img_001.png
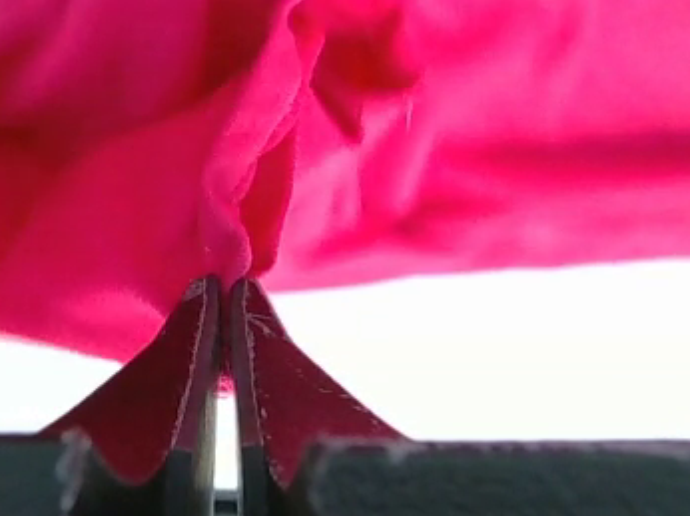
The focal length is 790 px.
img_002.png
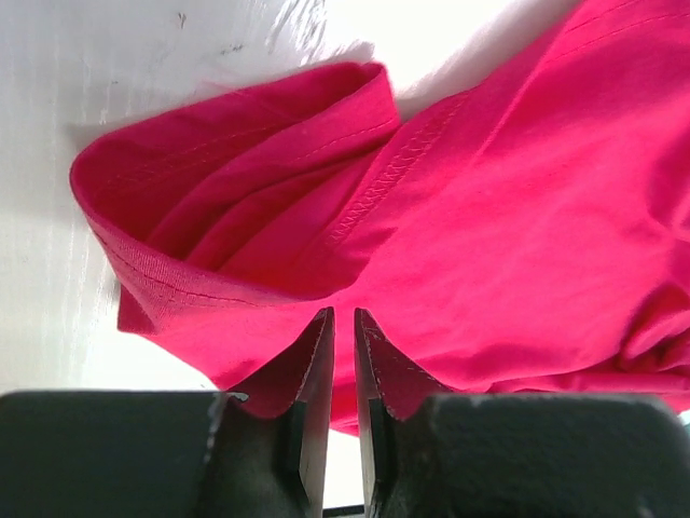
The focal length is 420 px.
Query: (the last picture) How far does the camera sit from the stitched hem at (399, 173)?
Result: 12.6 centimetres
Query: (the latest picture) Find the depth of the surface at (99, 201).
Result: 11.9 centimetres
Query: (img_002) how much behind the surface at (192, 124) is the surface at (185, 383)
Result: 10.6 centimetres
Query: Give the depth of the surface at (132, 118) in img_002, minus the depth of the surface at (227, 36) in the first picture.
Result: -6.2 centimetres
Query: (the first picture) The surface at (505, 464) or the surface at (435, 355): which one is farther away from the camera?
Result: The surface at (435, 355)
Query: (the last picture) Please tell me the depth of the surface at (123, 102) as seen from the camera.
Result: 11.2 centimetres
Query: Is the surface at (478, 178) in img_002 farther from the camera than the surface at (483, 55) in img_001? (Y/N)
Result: N
